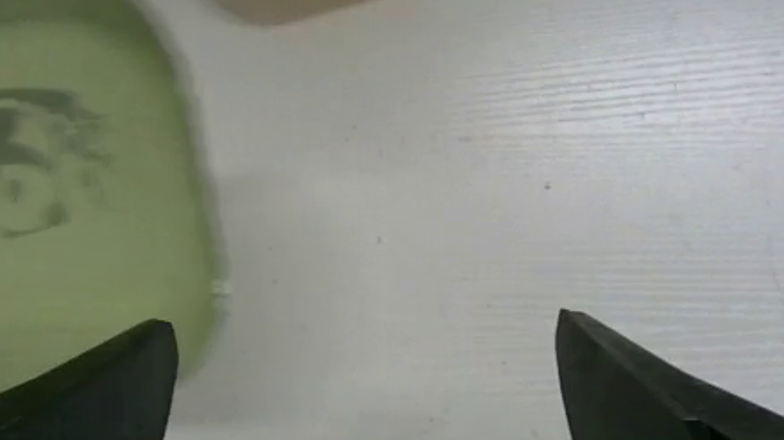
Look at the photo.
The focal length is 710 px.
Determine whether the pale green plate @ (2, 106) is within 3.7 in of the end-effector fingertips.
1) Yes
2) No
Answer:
2
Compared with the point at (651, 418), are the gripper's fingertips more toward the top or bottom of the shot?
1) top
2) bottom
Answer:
1
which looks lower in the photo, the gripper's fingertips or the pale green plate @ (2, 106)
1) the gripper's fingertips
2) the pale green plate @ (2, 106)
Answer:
1
